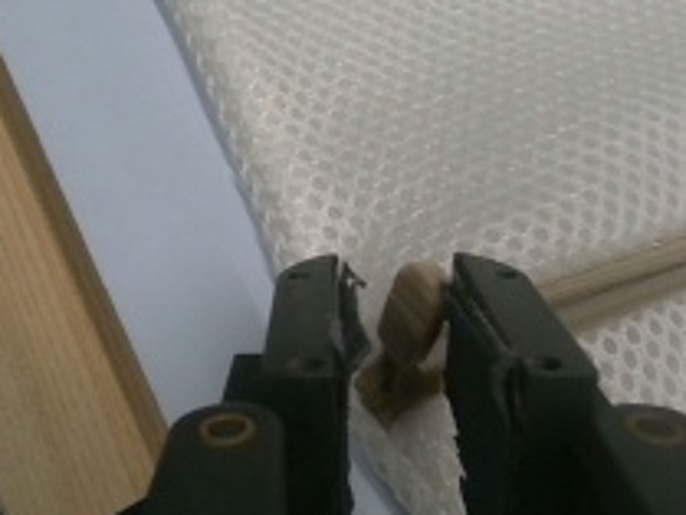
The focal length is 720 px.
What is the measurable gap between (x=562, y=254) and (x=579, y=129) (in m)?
0.03

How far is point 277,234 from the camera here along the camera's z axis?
140 millimetres

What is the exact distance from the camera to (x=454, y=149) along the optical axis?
5.79 inches

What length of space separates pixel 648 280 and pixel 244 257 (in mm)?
79

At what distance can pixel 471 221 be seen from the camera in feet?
0.44

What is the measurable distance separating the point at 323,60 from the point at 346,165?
0.03m

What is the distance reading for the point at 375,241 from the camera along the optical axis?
0.13 metres

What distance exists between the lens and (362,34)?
0.16 meters

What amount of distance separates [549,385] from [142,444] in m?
0.09

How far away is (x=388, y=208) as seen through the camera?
133 millimetres

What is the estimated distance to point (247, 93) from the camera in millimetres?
148

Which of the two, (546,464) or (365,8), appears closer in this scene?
(546,464)

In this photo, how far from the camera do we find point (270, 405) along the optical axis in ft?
0.24

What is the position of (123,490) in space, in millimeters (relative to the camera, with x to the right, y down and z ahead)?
(-42, 45, 136)

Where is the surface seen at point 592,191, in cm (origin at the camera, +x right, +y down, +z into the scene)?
(5.0, -1.3, 14.4)

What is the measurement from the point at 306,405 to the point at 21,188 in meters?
0.11

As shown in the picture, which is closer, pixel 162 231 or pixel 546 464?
pixel 546 464

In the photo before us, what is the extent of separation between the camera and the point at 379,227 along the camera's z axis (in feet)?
0.43

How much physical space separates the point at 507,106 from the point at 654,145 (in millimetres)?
31

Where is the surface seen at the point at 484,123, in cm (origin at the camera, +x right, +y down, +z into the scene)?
(2.9, -2.8, 15.0)
